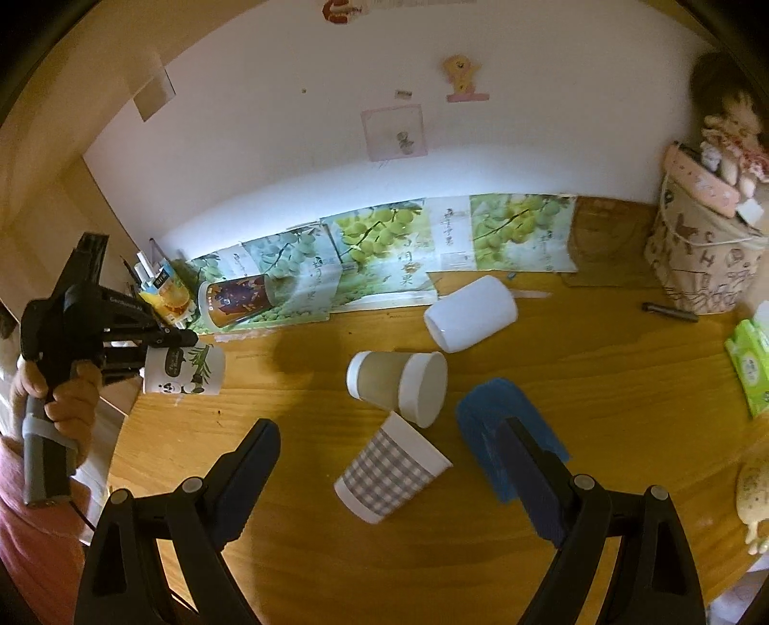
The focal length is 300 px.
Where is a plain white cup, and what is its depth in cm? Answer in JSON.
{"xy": [471, 313], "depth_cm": 30.7}
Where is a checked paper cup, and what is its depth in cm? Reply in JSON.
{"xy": [392, 469], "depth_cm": 21.6}
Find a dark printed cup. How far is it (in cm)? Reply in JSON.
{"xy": [238, 298], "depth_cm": 39.8}
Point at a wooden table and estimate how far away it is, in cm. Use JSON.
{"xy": [298, 519], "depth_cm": 25.7}
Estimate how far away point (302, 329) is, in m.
0.419
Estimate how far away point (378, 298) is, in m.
0.417
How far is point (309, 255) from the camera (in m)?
0.463
